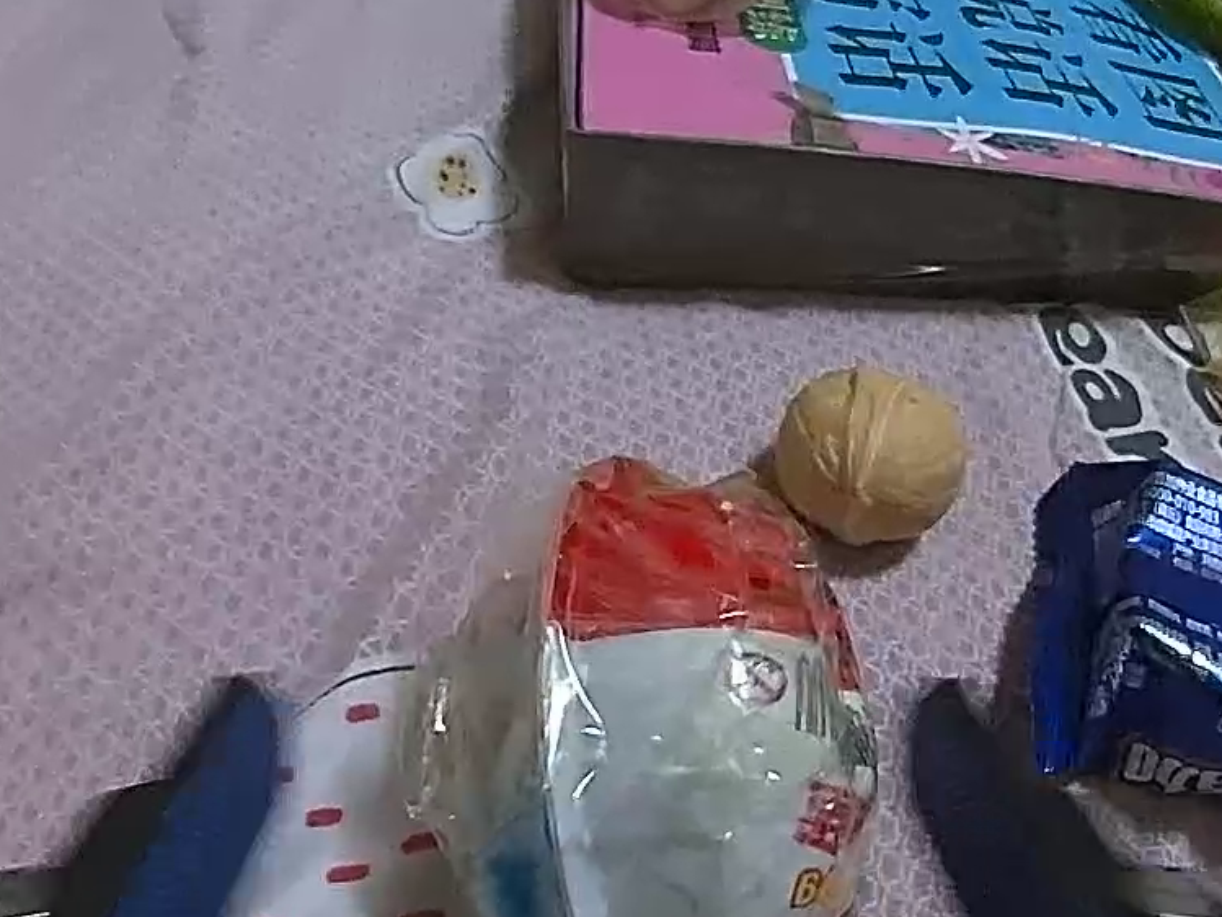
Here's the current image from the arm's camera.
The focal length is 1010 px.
After an up-down flip of the picture, where would the walnut @ x=870, y=462 sit relative to the blue snack packet @ x=1216, y=643: right or left?
left
Tap the walnut @ x=870, y=462 on its right side, camera view. Does the walnut @ x=870, y=462 end up farther or closer, relative to the plastic-wrapped egg @ x=645, y=772?
closer
Which of the blue snack packet @ x=1216, y=643 or the plastic-wrapped egg @ x=645, y=772 would a right-to-left scan of the image pass over second?
the plastic-wrapped egg
